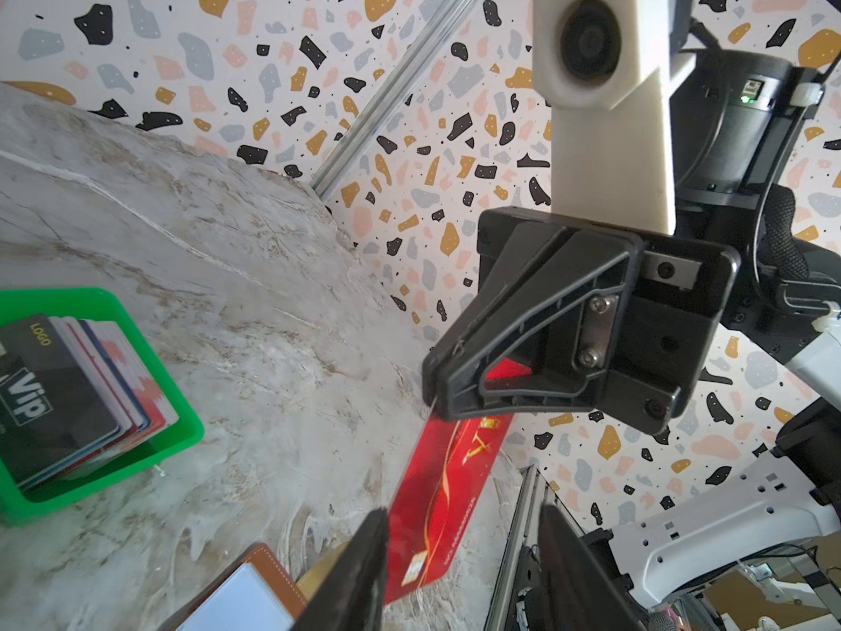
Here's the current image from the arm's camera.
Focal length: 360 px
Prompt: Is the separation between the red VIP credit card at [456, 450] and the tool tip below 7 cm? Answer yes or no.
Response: yes

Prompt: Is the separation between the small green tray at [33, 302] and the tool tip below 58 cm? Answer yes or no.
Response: yes

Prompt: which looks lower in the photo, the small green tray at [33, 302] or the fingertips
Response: the fingertips

